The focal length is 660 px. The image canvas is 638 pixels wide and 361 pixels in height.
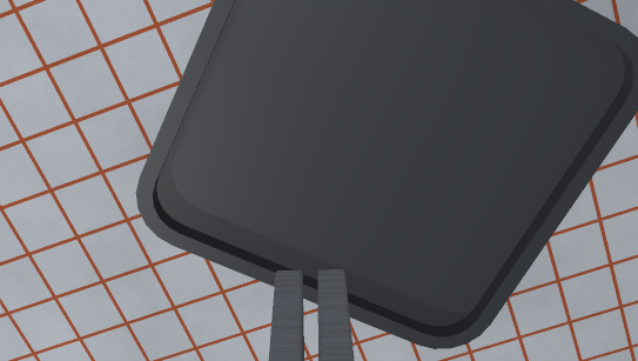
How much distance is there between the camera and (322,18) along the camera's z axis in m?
0.233

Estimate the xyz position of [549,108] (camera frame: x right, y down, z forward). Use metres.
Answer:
(0.087, -0.027, 0.248)

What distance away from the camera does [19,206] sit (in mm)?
266

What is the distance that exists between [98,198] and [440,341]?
6.04 inches

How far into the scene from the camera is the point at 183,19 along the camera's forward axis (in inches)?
9.28

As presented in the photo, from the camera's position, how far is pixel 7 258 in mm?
276

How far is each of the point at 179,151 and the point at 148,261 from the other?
54 millimetres

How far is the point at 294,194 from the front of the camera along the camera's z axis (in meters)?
0.262

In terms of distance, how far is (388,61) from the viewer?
0.240 meters

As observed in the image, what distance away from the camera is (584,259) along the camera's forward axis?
0.279m

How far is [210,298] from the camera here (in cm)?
28.5

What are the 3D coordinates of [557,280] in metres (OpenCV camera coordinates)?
(0.102, 0.042, 0.283)
